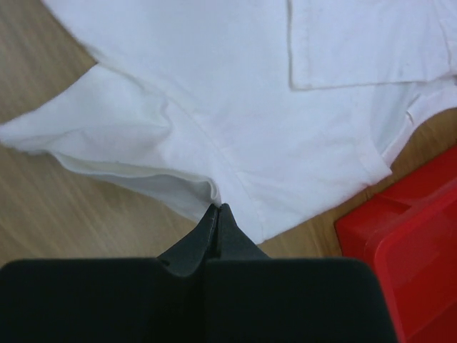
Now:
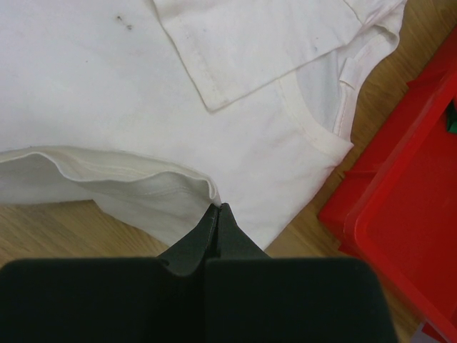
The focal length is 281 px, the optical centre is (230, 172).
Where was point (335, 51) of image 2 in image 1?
[415, 83]
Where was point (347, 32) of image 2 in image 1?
[434, 71]
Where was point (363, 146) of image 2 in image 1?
[395, 178]
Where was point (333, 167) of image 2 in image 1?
[367, 185]
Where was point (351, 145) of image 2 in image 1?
[390, 173]
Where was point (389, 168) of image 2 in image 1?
[426, 207]
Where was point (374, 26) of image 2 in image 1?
[455, 76]
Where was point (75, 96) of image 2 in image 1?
[183, 17]
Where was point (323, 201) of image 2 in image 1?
[344, 211]
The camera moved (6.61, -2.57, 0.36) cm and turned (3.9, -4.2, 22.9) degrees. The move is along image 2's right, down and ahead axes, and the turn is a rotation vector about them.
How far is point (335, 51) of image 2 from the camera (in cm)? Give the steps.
Same point in image 1: (415, 83)
Lens distortion: small
Corrected for the turn = (415, 83) rotated by (-3.9, 4.2, -22.9) degrees = (392, 30)
Parallax in x = 392 - 335 = 57 px
Pixels from centre = 392 - 230 = 162 px
Depth = (focal length * move right - pixels from centre * move ahead) / parallax = (281 * 6.61 - 162 * 0.36) / 57 = (1857.41 - 58.32) / 57 = 1799.09 / 57 = 31.6 cm
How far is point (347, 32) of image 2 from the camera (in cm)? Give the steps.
Same point in image 1: (434, 71)
Lens distortion: small
Corrected for the turn = (434, 71) rotated by (-3.9, 4.2, -22.9) degrees = (405, 11)
Parallax in x = 405 - 347 = 58 px
Pixels from centre = 405 - 230 = 175 px
Depth = (focal length * move right - pixels from centre * move ahead) / parallax = (281 * 6.61 - 175 * 0.36) / 58 = (1857.41 - 63) / 58 = 1794.41 / 58 = 30.9 cm
